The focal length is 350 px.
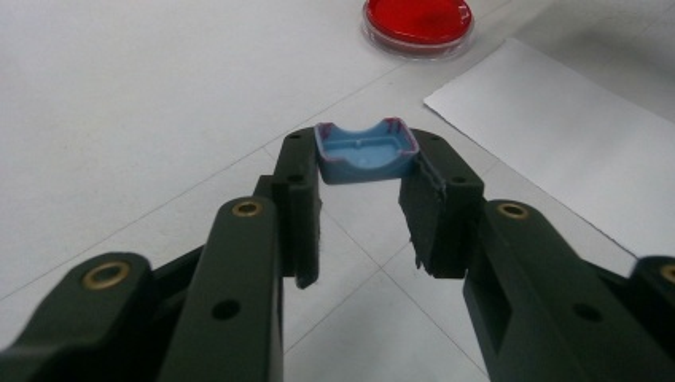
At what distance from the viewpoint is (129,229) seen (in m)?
0.160

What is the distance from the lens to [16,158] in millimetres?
180

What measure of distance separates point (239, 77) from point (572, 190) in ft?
0.673

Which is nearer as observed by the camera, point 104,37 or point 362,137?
point 362,137

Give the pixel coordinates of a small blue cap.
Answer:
(366, 150)

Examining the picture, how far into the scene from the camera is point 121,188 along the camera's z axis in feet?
0.566

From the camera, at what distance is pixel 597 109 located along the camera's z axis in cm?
21.7

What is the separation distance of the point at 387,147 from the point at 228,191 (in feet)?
0.319

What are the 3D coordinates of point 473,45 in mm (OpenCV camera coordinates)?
(99, -106, 251)

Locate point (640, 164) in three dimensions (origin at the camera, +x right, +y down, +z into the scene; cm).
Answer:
(17.1, -1.5, 19.3)

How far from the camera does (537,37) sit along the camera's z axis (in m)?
0.259

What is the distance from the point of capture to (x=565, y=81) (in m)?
0.231

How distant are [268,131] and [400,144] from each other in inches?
4.26

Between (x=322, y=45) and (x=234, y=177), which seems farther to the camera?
(x=322, y=45)

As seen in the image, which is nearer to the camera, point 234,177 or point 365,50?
point 234,177

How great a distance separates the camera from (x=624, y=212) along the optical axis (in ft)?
0.574

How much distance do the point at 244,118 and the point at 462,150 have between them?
0.415 feet

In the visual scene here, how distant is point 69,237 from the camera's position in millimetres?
157
